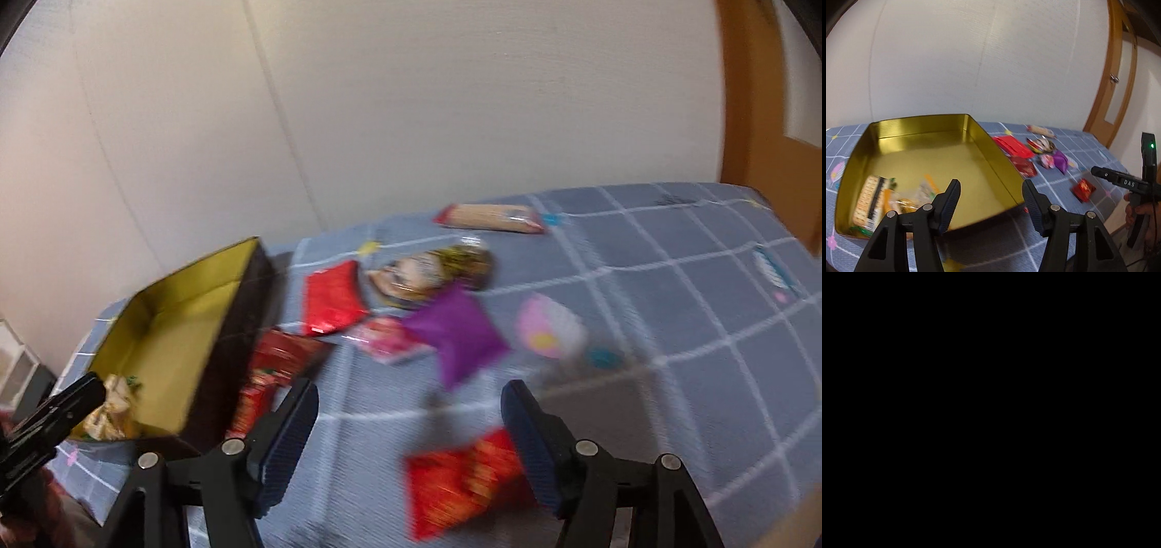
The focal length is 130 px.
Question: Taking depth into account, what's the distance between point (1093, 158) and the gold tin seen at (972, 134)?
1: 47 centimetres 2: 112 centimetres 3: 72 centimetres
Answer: 1

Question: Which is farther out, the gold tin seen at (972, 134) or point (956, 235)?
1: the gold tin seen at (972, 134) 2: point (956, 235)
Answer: 1

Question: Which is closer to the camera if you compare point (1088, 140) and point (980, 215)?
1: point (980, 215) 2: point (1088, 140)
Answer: 1

